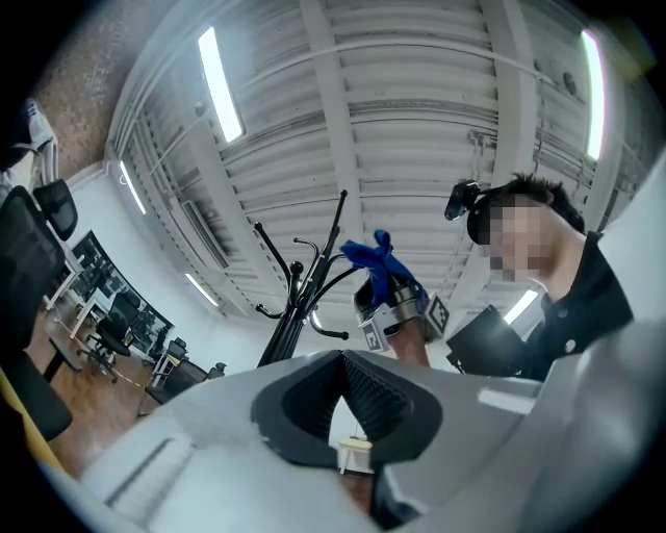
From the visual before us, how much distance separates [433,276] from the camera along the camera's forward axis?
87.53 inches

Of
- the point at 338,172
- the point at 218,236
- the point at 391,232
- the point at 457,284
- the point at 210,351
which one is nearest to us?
the point at 338,172

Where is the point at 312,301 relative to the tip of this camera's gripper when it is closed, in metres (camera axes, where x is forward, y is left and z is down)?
(0.226, 0.068, 0.010)

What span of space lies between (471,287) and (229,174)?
3.697 metres

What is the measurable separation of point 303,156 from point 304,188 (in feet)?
1.219

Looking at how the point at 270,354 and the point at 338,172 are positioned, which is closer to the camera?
the point at 270,354

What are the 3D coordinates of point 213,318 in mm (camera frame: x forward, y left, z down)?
(4194, 4126, 1487)

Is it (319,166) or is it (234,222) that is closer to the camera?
(319,166)

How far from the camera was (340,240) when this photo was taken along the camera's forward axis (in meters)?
2.141

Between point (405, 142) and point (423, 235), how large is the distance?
1.096 meters

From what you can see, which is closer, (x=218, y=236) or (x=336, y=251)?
(x=336, y=251)

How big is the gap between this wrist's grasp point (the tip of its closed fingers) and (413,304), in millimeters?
196

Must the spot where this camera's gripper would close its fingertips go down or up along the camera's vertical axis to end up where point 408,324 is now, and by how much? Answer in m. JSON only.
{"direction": "down", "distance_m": 0.039}

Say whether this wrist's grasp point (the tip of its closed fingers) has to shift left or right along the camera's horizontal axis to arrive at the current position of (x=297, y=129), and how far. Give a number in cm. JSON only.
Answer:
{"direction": "left", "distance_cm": 45.3}

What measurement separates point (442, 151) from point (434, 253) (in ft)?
4.138

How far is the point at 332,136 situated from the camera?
42.66 inches

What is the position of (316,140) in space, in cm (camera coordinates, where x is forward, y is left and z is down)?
(131.0, 23.9, -135.7)

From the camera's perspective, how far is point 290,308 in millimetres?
305

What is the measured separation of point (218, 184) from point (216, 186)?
1.35 inches

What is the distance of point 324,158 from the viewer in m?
1.438

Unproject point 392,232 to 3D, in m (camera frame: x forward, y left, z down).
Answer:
(1.887, -0.662, -0.504)

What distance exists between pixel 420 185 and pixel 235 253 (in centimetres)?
330.9

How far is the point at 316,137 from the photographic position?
1297 millimetres

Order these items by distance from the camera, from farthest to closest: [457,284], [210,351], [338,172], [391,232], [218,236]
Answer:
[210,351] → [218,236] → [457,284] → [391,232] → [338,172]

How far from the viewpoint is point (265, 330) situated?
12.298 feet

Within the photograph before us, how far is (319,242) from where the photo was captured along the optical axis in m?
2.226

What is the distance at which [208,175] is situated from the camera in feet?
4.781
